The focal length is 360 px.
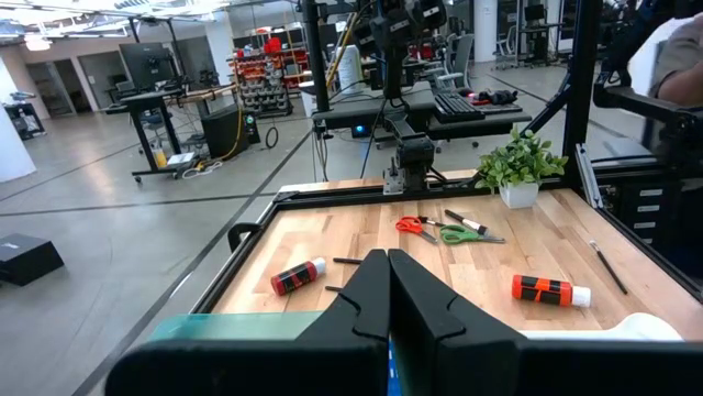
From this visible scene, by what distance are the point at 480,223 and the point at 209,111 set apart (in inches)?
192.87

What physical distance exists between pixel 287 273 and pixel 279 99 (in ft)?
19.006

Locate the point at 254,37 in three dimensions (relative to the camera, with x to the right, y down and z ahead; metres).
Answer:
(-1.592, -2.591, 5.622)

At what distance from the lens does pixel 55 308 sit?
7.269 ft

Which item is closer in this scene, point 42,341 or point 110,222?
point 42,341

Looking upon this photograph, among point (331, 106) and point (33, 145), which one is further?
point (33, 145)

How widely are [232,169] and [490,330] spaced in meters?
4.505

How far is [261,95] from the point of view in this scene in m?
5.876

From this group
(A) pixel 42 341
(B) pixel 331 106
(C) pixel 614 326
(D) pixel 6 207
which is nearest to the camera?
(C) pixel 614 326

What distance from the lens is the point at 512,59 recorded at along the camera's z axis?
5672 millimetres

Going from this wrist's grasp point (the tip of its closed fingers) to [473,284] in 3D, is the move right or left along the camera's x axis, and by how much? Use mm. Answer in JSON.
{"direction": "right", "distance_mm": 182}

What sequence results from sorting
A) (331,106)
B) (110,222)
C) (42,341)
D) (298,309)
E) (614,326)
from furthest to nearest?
(110,222) > (42,341) > (331,106) > (298,309) > (614,326)

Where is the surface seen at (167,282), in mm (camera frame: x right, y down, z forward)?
(-1231, 531, 2328)

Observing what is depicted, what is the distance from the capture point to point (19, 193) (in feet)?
14.423

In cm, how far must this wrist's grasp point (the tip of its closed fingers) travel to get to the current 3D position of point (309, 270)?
53.5

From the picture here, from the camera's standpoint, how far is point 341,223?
82.5 centimetres

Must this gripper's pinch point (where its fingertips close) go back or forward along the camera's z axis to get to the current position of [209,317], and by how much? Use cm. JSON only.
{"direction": "forward", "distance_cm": 37.7}

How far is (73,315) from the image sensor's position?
2.135 metres

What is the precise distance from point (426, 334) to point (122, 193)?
476.0 cm

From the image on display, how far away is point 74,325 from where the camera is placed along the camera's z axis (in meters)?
2.047

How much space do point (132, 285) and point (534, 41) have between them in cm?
611.1

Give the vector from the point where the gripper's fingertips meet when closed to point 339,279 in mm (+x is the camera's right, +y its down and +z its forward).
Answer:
(-36, 120, 522)

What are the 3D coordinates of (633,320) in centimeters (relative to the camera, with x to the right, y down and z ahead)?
(36.0, 15.4, 45.5)

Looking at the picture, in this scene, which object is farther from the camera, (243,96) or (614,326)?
(243,96)

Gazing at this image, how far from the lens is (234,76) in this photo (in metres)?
5.565

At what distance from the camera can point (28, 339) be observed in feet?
6.514

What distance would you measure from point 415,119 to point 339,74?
48.2cm
